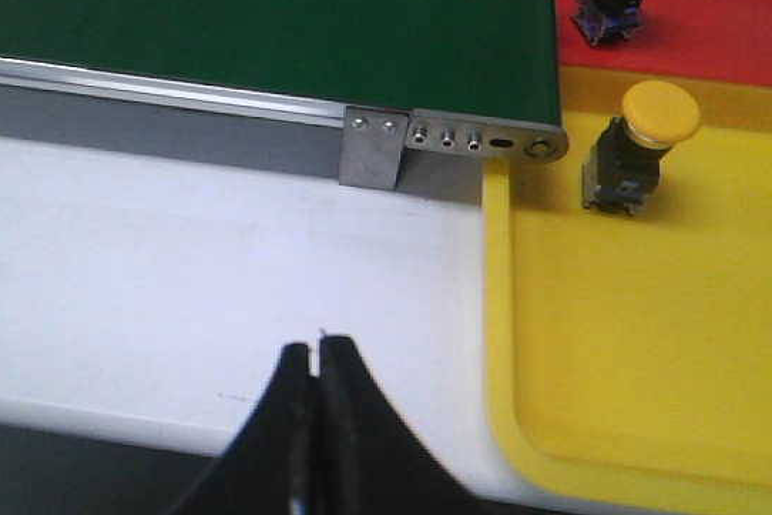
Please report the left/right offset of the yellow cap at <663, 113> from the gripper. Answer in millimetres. 167mm to the right
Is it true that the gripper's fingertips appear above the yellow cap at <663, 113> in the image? no
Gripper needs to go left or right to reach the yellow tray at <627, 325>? right
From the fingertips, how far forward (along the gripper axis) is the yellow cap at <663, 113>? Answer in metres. 0.242m
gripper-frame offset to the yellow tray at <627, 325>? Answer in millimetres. 159mm to the right, 117mm down, 223mm forward
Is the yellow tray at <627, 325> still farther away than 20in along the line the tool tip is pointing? no
